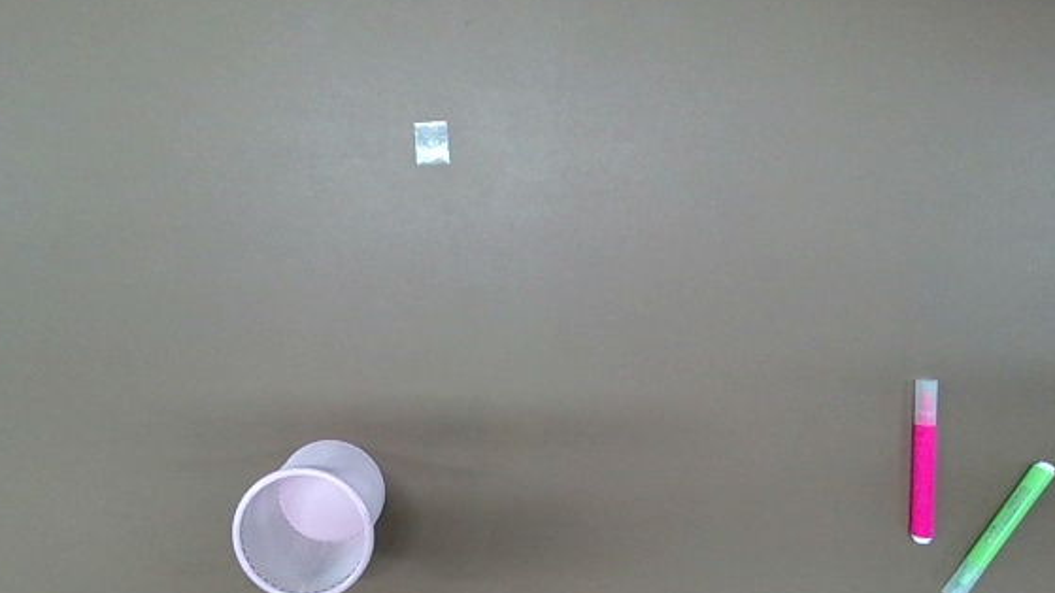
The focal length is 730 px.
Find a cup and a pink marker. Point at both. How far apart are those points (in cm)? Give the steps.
Cup: pixel (304, 520), depth ≈ 56.8 cm
Pink marker: pixel (925, 435), depth ≈ 56.4 cm
Gap across the image ≈ 48.7 cm
Depth gap = 56.8 − 56.4 = 0.4 cm
Total distance = √(gap across the image² + depth gap²) = √(48.7² + 0.4²) = 48.7 cm
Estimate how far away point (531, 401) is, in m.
0.56
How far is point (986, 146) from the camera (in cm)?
54.0
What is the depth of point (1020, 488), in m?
0.57
